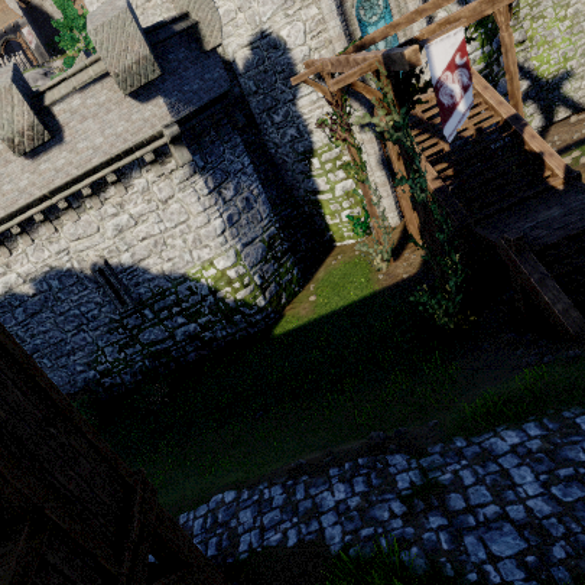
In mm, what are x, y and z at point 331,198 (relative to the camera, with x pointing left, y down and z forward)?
(-1685, -4166, 22337)

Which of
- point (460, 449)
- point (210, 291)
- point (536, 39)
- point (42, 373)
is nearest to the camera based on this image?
point (42, 373)

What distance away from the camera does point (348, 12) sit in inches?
760

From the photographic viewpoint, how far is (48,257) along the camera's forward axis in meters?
17.0

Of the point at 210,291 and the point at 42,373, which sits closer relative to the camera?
the point at 42,373

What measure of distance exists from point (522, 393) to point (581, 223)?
584 cm

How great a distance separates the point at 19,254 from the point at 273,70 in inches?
492

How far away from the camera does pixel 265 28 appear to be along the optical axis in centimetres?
1943

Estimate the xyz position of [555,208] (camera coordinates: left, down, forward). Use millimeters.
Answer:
(-6922, -2105, 13431)

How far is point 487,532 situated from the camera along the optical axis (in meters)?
5.74

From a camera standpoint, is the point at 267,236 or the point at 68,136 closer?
the point at 68,136

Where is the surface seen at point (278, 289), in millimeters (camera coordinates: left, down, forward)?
(687, -23, 19913)

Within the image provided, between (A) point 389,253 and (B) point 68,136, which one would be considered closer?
(B) point 68,136

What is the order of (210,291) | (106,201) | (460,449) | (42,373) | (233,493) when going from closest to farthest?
1. (42,373)
2. (460,449)
3. (233,493)
4. (106,201)
5. (210,291)

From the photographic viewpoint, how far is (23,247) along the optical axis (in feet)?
54.7

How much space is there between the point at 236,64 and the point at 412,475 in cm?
1933

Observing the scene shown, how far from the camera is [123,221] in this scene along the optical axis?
16.9m

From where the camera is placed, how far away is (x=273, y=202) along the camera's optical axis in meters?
22.8

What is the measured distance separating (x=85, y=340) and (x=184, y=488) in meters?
10.4

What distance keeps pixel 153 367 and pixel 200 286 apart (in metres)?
4.35

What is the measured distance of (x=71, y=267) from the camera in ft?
56.6

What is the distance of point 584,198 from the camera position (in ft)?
43.6

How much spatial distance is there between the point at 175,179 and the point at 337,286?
309 inches
